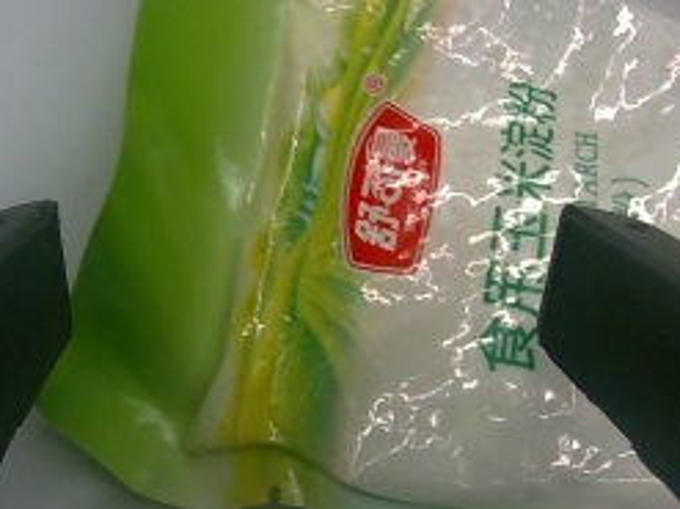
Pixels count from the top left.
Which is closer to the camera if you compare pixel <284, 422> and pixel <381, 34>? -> Pixel <284, 422>.
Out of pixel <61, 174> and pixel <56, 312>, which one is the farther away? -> Pixel <61, 174>.
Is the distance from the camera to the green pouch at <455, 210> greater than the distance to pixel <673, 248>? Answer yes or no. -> Yes.
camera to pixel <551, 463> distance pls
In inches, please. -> ~4.3in.
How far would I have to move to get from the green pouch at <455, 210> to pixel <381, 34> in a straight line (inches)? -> ~1.7in.
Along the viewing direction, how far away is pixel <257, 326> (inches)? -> ~4.2in.
